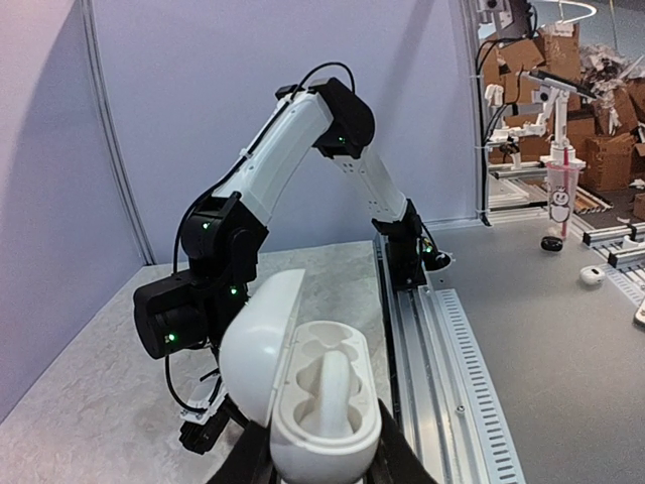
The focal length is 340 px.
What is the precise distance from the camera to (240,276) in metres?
0.33

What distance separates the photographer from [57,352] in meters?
0.61

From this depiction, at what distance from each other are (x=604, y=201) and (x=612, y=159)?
22.28 inches

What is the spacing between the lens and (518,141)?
3.865 ft

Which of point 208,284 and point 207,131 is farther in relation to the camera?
point 207,131

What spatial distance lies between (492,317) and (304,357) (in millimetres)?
533

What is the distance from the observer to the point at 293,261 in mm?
842

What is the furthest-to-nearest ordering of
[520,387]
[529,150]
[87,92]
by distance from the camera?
[529,150] > [87,92] > [520,387]

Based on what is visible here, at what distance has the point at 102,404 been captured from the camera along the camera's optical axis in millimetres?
454

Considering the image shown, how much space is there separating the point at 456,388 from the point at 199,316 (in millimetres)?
336

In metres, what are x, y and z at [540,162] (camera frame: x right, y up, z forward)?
(0.928, 0.313, 1.217)

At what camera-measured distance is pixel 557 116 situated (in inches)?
42.31

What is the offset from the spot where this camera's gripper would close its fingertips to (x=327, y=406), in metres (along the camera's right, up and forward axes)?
(0.001, 0.018, -0.029)

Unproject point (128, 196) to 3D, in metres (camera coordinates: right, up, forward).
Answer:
(-0.596, 0.128, 0.953)

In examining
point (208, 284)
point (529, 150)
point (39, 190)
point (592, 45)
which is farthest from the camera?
point (592, 45)

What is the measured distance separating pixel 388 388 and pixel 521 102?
0.81 m

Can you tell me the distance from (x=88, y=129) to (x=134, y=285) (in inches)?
18.40

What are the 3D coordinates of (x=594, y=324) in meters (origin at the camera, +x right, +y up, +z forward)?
(0.449, -0.142, 0.426)

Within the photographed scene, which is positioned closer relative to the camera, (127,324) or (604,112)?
(127,324)

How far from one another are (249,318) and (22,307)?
781mm

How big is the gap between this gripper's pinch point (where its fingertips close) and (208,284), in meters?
0.25

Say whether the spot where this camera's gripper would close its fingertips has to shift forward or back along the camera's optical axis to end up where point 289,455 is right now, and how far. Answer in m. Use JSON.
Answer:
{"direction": "back", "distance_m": 0.034}

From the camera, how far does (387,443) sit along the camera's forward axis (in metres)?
0.07

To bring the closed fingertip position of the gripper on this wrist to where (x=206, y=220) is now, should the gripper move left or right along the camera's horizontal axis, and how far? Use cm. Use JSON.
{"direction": "left", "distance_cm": 11.4}

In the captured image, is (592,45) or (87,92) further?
(592,45)

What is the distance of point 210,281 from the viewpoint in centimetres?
32.3

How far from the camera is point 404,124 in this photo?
810 mm
